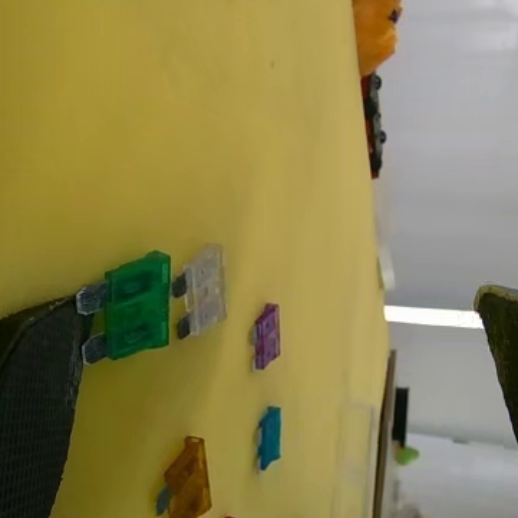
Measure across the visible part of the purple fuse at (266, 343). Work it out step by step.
True size ~ 2.2 cm
Edge pixels: (266, 304), (266, 368)
Size in pixels = 368 - 304 = 64 px
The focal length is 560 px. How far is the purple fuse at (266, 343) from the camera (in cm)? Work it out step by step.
Distance = focal length * true size / size in pixels = 560 * 2.2 / 64 = 19.2 cm
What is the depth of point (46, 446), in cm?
7.9
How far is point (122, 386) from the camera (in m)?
0.109
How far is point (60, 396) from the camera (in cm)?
8.4
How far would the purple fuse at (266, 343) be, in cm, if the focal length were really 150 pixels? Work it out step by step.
Distance = focal length * true size / size in pixels = 150 * 2.2 / 64 = 5.2 cm
